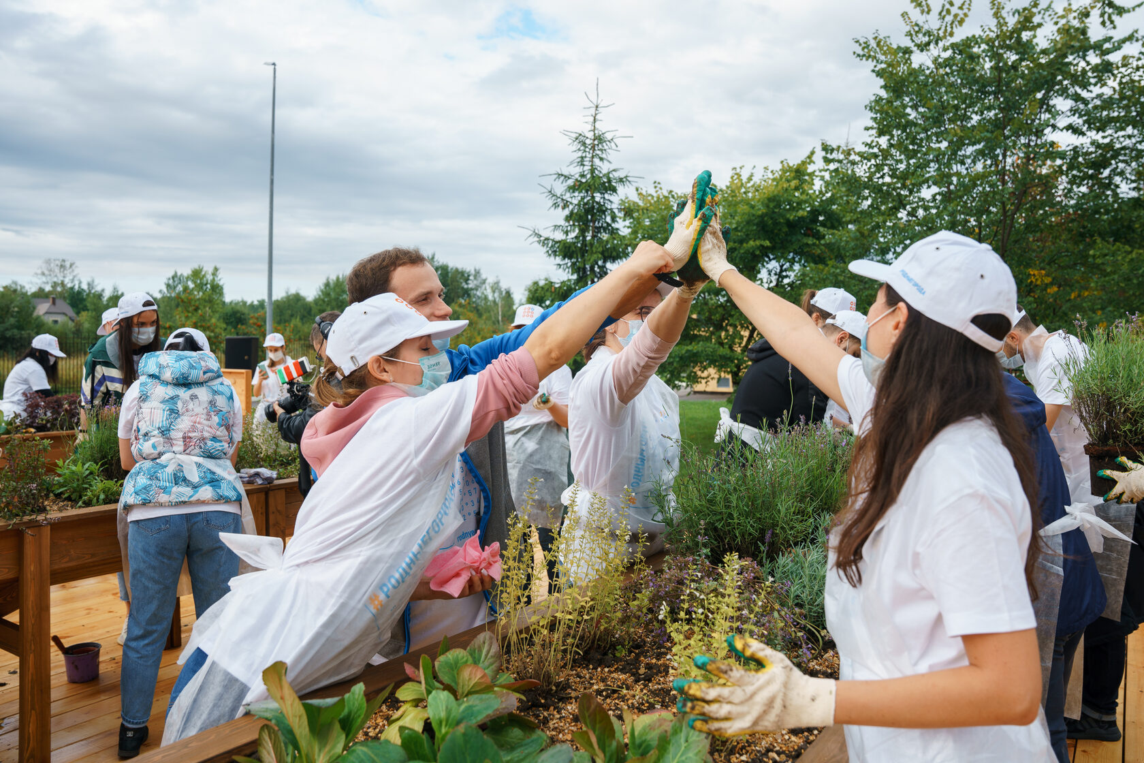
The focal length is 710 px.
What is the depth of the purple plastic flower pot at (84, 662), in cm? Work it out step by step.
Endpoints: (82, 643), (82, 682)
True span ≈ 22.4 cm
Apparent span = 682 - 643 = 39 px
Distance = focal length × true span / apparent span = 710 × 22.4 / 39 = 407.8 cm
